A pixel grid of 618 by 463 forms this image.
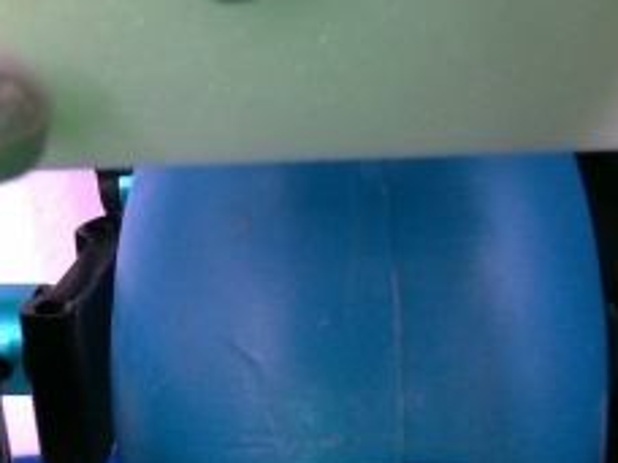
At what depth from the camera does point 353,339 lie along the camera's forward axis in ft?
0.204

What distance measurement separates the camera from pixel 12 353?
7.9 centimetres

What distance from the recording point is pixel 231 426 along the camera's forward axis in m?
0.061

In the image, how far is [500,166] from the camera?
0.227 feet

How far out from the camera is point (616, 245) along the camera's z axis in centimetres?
38.1

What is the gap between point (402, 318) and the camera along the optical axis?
2.49 inches

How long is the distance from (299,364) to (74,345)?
0.035m

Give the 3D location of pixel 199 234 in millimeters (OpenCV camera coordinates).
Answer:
(-12, 0, 65)

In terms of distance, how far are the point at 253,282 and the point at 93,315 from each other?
33 mm

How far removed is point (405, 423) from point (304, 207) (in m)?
0.025

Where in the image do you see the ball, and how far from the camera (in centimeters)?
(353, 361), 6.2 centimeters

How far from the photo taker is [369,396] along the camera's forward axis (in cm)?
6.1

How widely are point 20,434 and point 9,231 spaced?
115 millimetres

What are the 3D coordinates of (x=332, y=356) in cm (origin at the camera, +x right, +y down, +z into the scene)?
(0.2, 1.3, 6.2)

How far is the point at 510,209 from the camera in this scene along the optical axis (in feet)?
0.223

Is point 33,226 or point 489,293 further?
point 33,226
